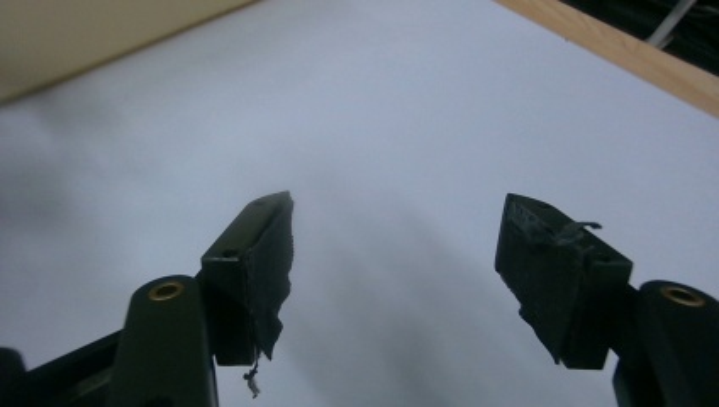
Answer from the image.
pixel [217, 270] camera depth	67 mm
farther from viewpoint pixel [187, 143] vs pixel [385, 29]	Pixel [385, 29]
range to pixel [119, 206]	216 mm
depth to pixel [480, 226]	223 mm
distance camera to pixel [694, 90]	336 mm
